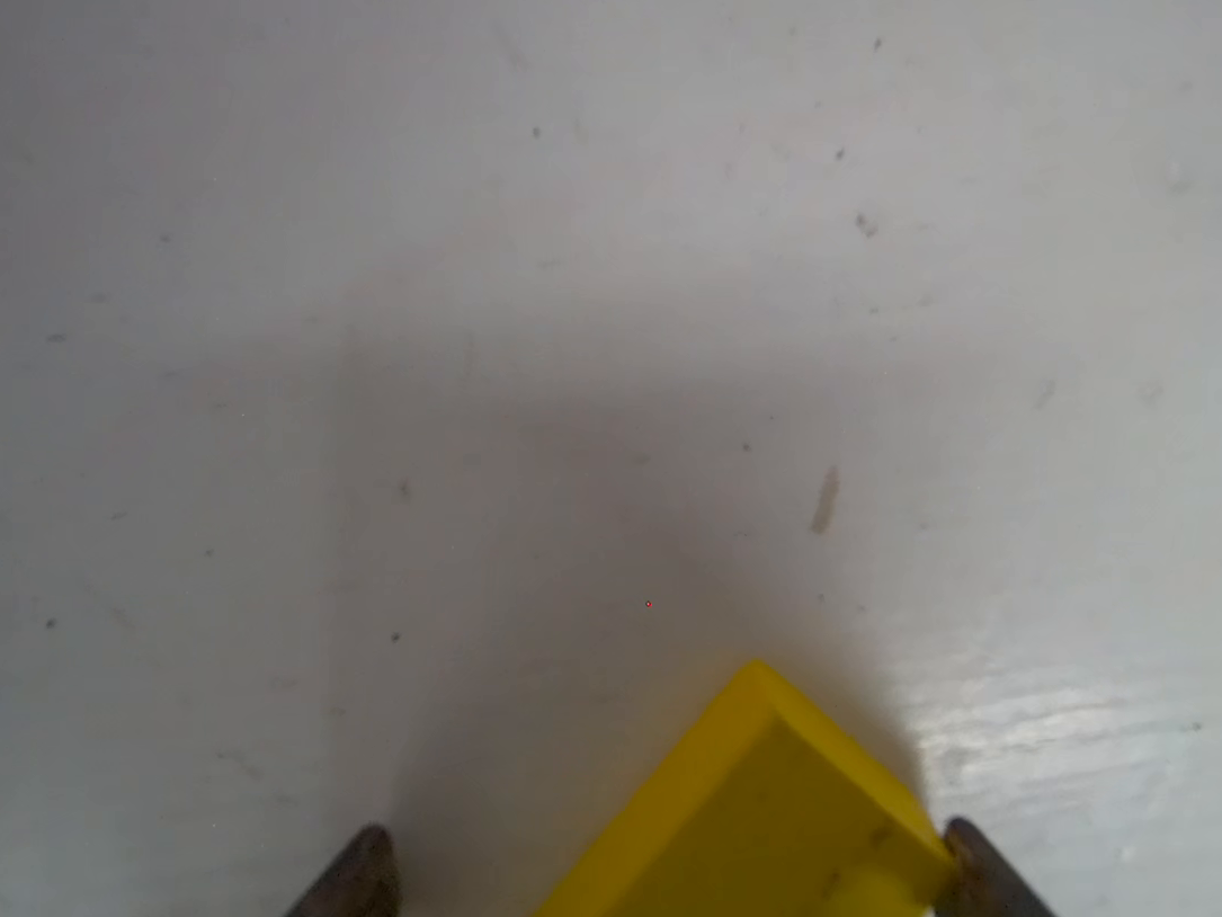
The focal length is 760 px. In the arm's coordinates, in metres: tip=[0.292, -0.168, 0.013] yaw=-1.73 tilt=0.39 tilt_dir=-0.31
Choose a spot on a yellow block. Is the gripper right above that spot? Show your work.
Yellow block: at (727, 913)
Going straight down, the gripper lands at: (658, 857)
Gap right in the image ≈ 0.007 m
Gap up in the image ≈ 0.003 m
Image right, in the arm's axes = (cos(yaw), sin(yaw)) = (cos(-1.73), sin(-1.73)) = (-0.159, -0.987)
Image up, in the arm's axes = (-sin(yaw), cos(yaw)) = (0.987, -0.159)
Move = gap right · image right + gap up · image up = 0.007 · (-0.159, -0.987) + 0.003 · (0.987, -0.159) = (0.002, -0.007) m
Goal = tip + move = (0.292, -0.168) + (0.002, -0.007) = (0.294, -0.175) m
Distance to move = √(0.002² + (-0.007)²) = 0.007 m
Lined up (within 0.02 m)? 0.007 < 0.02, so yes
